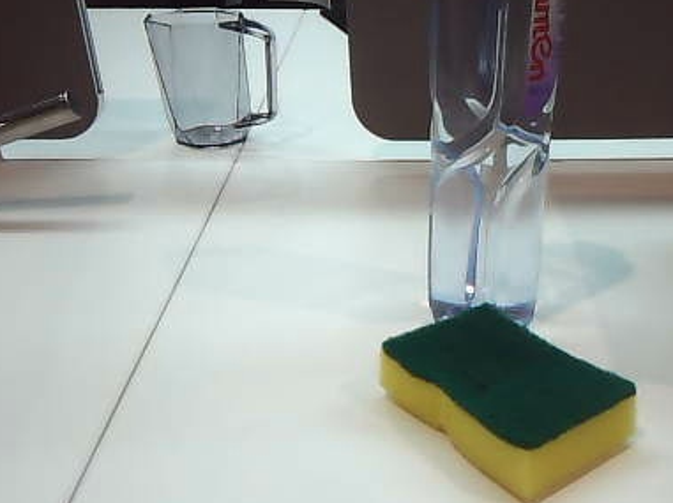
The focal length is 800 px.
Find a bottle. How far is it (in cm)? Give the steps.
Position in the image: (490, 115)
Opposite edges: (431, 114), (551, 122)
Apparent size = √((551 − 431)² + (122 − 114)²) = 120 px
True size ≈ 6.0 cm
Distance = focal length × true size ÷ apparent size = 800 × 6.0 ÷ 120 = 40.0 cm
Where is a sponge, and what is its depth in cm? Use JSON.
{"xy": [511, 397], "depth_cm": 34.6}
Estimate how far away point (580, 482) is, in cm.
34.3
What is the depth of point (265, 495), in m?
0.333
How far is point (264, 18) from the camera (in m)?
1.216
